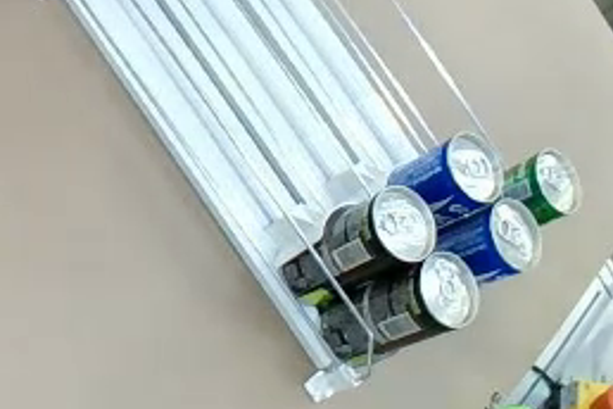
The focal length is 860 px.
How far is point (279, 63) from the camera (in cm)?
70.2
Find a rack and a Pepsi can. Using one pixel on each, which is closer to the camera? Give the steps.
Rack: pixel (245, 65), depth ~ 68.4 cm
Pepsi can: pixel (457, 174), depth ~ 55.6 cm
Comparison: 55.6 < 68.4
Answer: Pepsi can
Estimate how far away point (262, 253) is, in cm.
62.8
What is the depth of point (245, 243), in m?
0.62
